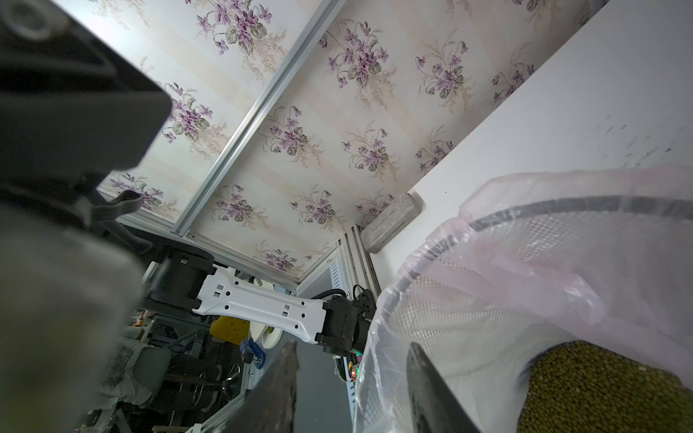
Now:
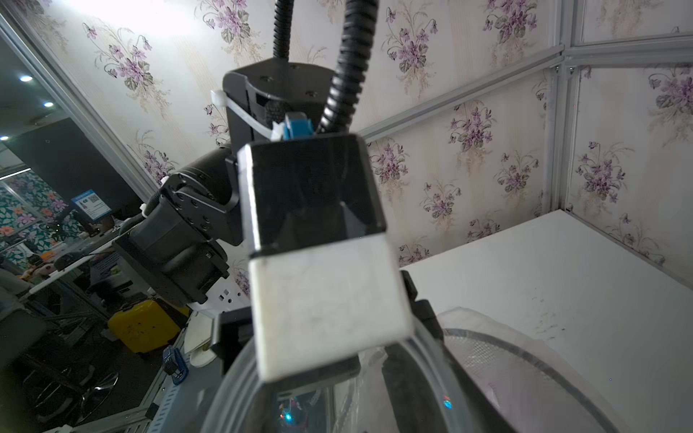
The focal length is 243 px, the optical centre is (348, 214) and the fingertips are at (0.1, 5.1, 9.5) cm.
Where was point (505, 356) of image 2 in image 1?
[593, 221]
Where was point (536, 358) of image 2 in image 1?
[664, 200]
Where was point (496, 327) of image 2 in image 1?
[563, 180]
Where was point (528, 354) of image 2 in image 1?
[643, 200]
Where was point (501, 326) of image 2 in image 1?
[572, 175]
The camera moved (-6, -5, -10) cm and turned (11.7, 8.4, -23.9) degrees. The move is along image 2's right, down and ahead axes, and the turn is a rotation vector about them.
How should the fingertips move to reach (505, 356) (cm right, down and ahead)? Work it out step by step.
Same point in image 1: (593, 221)
Lens distortion: small
With the camera's turn undone = (593, 221) rotated by (-11.7, -8.4, 23.9) degrees = (512, 354)
Parallax in x = 512 − 505 = 7 px, too small to triangulate
Depth ≈ 24.2 cm
Right of the camera ≈ 15.6 cm
Down from the camera ≈ 13.2 cm
From the fingertips = (right, down, depth) − fingertips = (15.6, 13.2, 24.2) − (0.1, 5.1, 9.5) = (15.5, 8.1, 14.7) cm
Between the fingers? no
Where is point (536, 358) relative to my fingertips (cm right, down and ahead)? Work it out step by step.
Same point in image 1: (664, 200)
Lens distortion: small
With the camera's turn undone = (664, 200) rotated by (-11.7, -8.4, 23.9) degrees = (570, 357)
Parallax in x = 570 − 536 = 34 px
Pixels from centre = 570 − 348 = 222 px
Depth = (focal length × move right − pixels from centre × move ahead) / parallax = (243 × (-6) − 222 × (-10)) / 34 = (-1458 − (-2220)) / 34 = 762 / 34 = 22.4 cm
Right of the camera ≈ 17.4 cm
Down from the camera ≈ 12.4 cm
From the fingertips = (right, down, depth) − fingertips = (17.4, 12.4, 22.4) − (0.1, 5.1, 9.5) = (17.3, 7.3, 12.9) cm
Between the fingers? no
